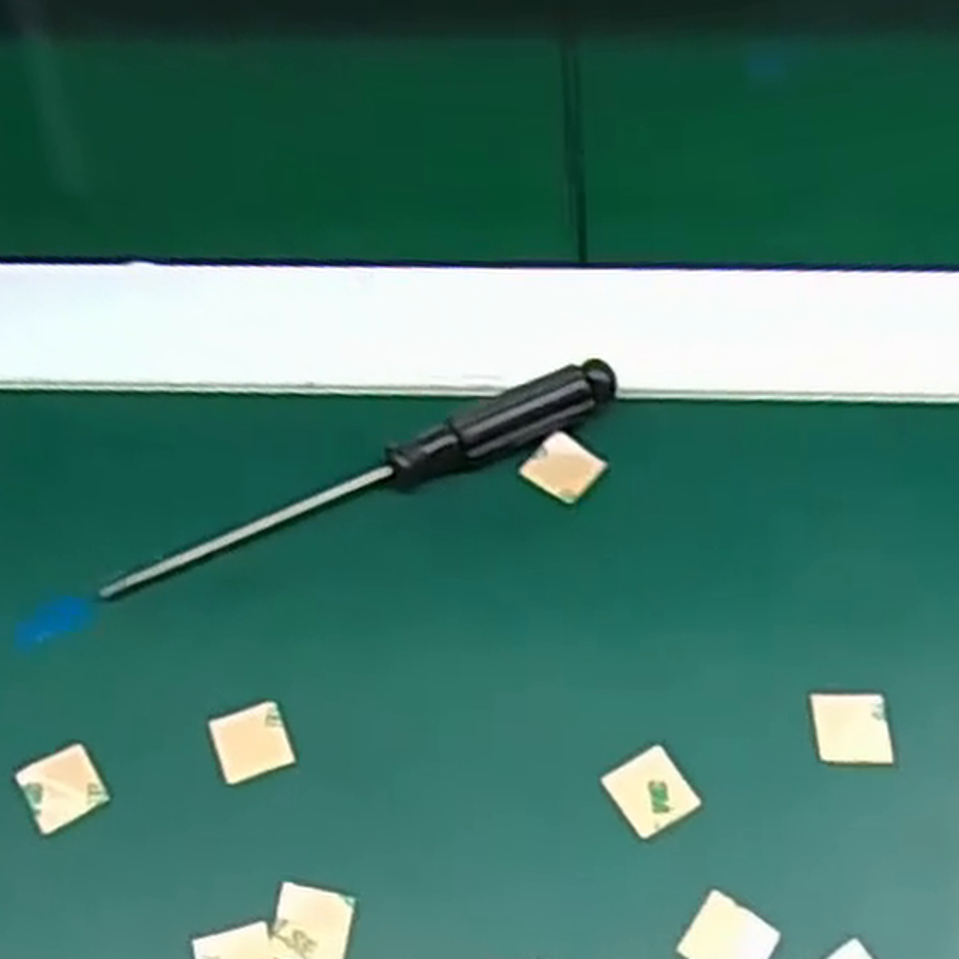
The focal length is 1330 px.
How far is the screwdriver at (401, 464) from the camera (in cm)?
32.2
